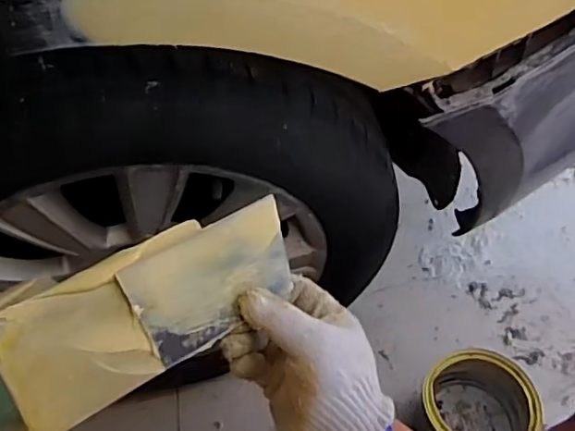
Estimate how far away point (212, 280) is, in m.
0.433
